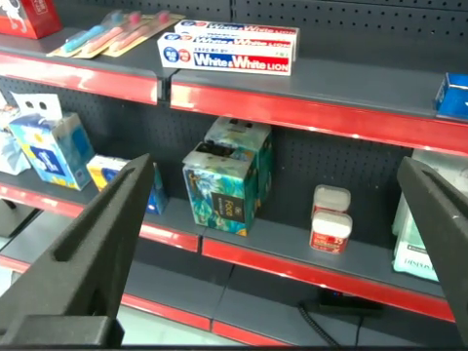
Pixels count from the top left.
the teal carton @ (x=47, y=130) depth estimate ... 70.7 centimeters
longest extent of the teal carton @ (x=47, y=130) ... 24.6 centimeters
